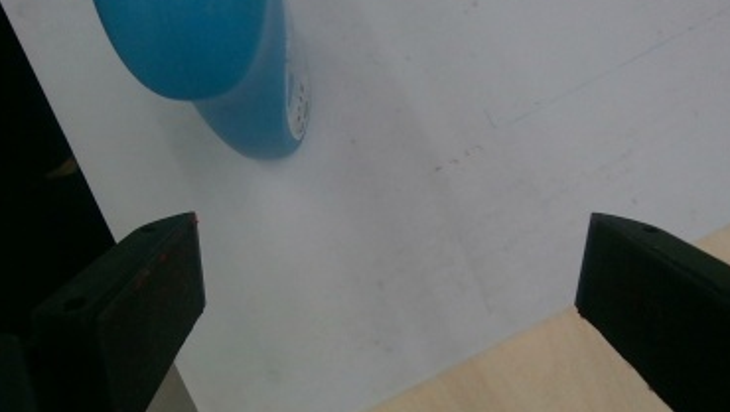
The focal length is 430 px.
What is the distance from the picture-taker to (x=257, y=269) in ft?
0.890

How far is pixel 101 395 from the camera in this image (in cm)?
6.0

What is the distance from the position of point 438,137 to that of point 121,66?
0.694 ft

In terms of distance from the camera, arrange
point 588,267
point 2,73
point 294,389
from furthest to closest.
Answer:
point 2,73 > point 294,389 > point 588,267

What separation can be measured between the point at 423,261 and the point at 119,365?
0.740ft

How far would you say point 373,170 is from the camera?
27.6cm

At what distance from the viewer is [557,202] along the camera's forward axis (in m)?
0.281

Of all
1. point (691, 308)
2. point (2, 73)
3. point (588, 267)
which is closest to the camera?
point (691, 308)

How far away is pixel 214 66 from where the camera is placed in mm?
125

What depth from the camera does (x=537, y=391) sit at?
0.909ft

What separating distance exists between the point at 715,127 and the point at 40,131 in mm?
675

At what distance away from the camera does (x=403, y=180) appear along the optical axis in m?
0.277

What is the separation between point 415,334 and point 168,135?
0.203m

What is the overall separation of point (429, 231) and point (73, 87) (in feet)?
0.815

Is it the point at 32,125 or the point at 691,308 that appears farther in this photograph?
the point at 32,125

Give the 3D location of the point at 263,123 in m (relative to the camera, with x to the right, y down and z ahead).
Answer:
(-0.046, -0.038, 0.193)

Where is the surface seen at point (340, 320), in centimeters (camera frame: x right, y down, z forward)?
(-1.6, 7.3, 27.2)

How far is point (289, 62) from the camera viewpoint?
7.30 inches

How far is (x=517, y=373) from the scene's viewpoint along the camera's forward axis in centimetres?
27.6

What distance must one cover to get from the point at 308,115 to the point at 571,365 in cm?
23.3

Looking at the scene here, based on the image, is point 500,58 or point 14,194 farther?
point 14,194

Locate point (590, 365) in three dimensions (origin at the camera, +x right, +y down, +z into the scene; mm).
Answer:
(145, 102, 279)
